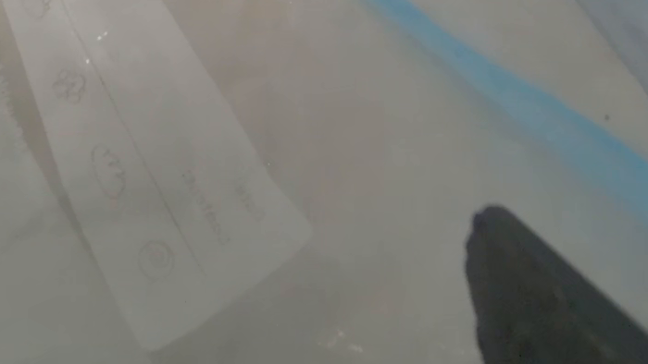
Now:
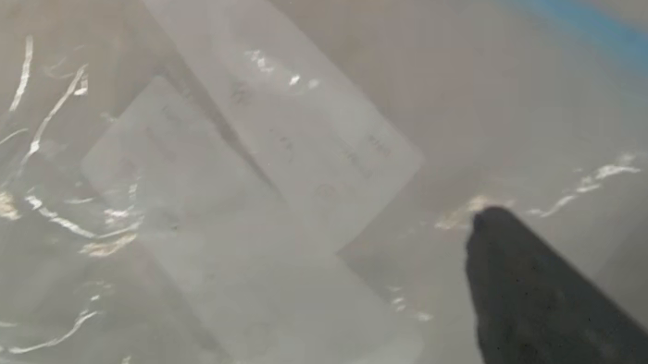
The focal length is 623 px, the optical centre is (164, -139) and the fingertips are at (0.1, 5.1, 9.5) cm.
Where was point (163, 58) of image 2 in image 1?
out of view
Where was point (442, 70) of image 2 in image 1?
[349, 125]
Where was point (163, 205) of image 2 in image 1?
out of view
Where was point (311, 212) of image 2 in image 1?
[128, 278]
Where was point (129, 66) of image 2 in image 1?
out of view
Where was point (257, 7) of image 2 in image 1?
out of view
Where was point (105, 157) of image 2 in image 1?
out of view
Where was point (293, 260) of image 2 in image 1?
[81, 346]
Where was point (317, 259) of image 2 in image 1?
[119, 353]
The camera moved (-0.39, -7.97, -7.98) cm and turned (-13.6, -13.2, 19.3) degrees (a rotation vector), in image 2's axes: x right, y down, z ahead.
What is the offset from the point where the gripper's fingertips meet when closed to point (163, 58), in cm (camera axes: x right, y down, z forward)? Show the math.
In image 1: out of view, so can't triangulate
Estimated depth ~ 28.8 cm
Right of the camera ~ -0.1 cm
Down from the camera ~ 8.5 cm
From the fingertips = (right, down, depth) - fingertips = (-0.1, 8.5, 28.8) - (0.1, 5.1, 9.5) = (-0.2, 3.4, 19.3) cm
Between the fingers? no
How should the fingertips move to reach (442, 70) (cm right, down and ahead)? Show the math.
In image 1: (349, 125)
Lens distortion: small
Corrected for the turn = (349, 125) rotated by (13.6, 13.2, -19.3) degrees = (560, -117)
Shift in y = -117 - 70 = -187 px
Pixels from centre = -117 - (-139) = 22 px
Depth = (focal length * move down - pixels from centre * move ahead) / shift = (623 * (-7.97) - 22 * (-7.98)) / (-187) = (-4965.31 - (-175.56)) / (-187) = -4789.75 / (-187) = 25.6 cm
Right of the camera ~ 11.4 cm
Down from the camera ~ 8.0 cm
From the fingertips = (right, down, depth) - fingertips = (11.4, 8.0, 25.6) - (0.1, 5.1, 9.5) = (11.3, 2.9, 16.1) cm
Between the fingers? no
